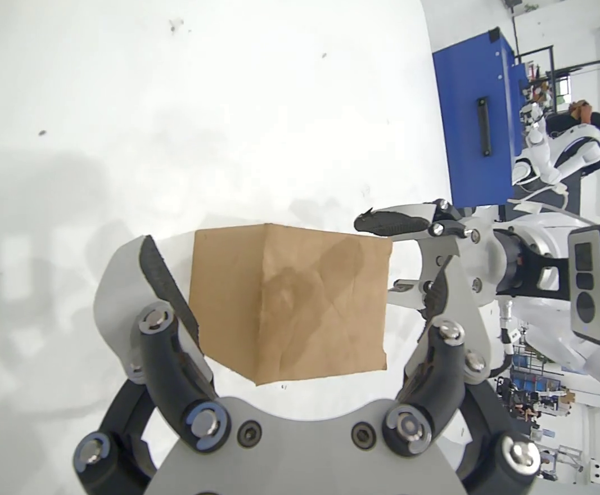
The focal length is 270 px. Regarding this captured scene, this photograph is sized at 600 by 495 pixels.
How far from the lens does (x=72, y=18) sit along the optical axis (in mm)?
134

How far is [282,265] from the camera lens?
0.135 meters

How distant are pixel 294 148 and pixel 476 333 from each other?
0.741 feet

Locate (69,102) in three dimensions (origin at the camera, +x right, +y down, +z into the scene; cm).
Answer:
(-12.3, -7.7, 13.7)

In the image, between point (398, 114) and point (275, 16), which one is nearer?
point (275, 16)

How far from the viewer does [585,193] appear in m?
4.444

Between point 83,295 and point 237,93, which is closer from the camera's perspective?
point 83,295

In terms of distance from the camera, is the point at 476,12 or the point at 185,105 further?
the point at 476,12

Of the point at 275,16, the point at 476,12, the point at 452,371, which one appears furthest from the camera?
the point at 476,12

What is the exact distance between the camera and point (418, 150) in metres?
0.502

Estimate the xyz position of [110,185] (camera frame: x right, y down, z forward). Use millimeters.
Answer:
(-109, -35, 152)

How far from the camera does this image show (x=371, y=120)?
0.376m

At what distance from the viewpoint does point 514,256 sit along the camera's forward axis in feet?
0.717

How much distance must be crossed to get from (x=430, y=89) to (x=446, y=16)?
11.624 feet

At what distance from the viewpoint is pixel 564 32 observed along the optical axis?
14.204ft

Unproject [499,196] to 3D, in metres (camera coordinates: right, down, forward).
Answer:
(0.500, -0.129, 0.650)

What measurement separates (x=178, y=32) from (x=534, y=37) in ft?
24.697

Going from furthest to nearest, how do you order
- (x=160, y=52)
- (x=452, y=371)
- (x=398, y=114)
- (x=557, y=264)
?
(x=398, y=114) > (x=557, y=264) > (x=160, y=52) > (x=452, y=371)

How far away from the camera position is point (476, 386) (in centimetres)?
7.4

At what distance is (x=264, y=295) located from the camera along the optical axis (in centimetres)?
12.8

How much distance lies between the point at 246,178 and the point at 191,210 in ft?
0.180

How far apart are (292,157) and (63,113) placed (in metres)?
0.172

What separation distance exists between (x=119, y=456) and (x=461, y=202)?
79.4 centimetres
